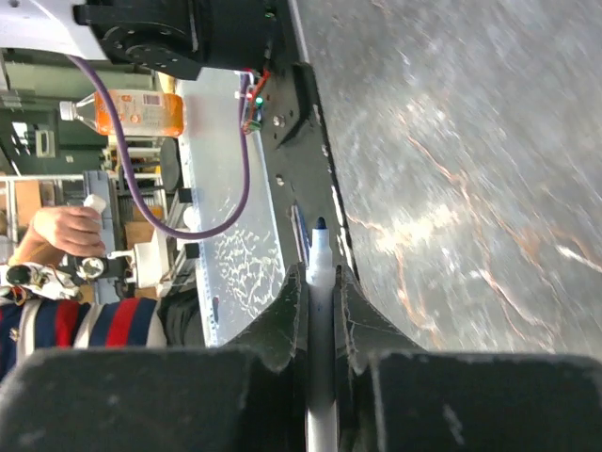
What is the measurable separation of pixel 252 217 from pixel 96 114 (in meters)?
0.434

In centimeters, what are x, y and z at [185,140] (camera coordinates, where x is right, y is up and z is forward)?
(-22.0, 16.4, 79.9)

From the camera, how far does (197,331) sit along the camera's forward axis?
34.34 inches

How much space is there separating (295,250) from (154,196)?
11.833ft

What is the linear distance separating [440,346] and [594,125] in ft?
0.427

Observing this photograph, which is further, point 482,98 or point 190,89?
point 190,89

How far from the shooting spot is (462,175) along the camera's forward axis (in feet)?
0.630

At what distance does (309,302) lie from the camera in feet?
0.346

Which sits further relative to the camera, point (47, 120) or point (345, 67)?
point (47, 120)

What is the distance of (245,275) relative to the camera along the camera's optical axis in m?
0.518

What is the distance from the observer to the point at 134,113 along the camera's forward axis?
2.415 ft

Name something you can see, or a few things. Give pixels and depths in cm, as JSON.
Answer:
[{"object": "pen", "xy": [319, 246], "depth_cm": 11.8}]

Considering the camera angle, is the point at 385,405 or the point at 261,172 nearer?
the point at 385,405

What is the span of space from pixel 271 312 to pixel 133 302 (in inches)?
43.24

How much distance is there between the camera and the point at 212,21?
0.328 meters

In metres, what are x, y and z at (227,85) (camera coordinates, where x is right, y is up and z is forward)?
(-0.093, 0.180, 0.527)

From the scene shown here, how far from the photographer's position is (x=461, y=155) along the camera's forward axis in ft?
0.628

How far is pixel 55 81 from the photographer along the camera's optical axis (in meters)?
3.478
